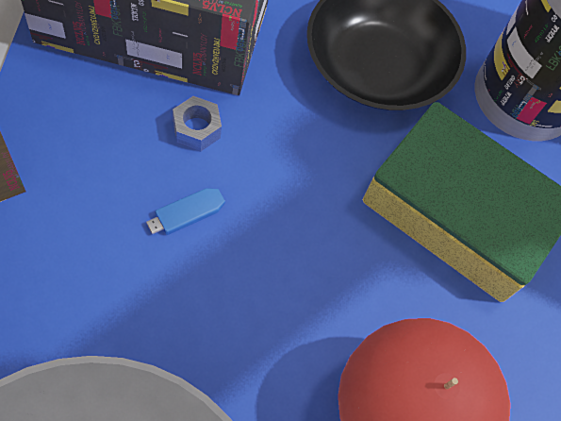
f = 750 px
The sponge at (x=471, y=202) and the bowl at (x=387, y=44): how much farther off is the second one?
A. 8 centimetres
B. 5 centimetres
-> A
how far away is point (x=90, y=387) from the camera in this shot
A. 33 centimetres
B. 55 centimetres
-> A
Please tell me whether point (x=392, y=347) or the plug at (x=187, y=211) is farther from the camera.
A. point (x=392, y=347)
B. the plug at (x=187, y=211)
-> B
whether point (x=523, y=37) is farther from the viewer than point (x=362, y=7)
A. No
B. Yes
-> A
Tell me the distance from the viewpoint to the nut at (x=197, y=111).
A. 30 centimetres
B. 62 centimetres
C. 43 centimetres
D. 90 centimetres
-> C
